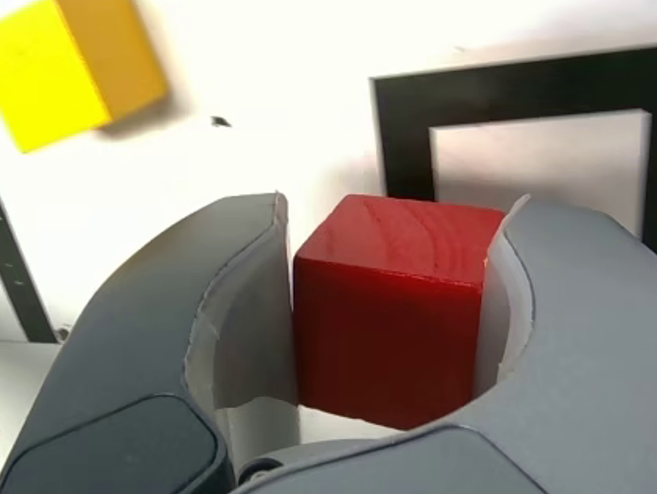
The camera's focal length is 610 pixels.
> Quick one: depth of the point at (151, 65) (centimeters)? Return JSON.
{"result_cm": 20.9}
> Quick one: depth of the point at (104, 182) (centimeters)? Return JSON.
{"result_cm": 24.3}
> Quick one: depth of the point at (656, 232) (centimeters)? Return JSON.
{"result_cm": 20.0}
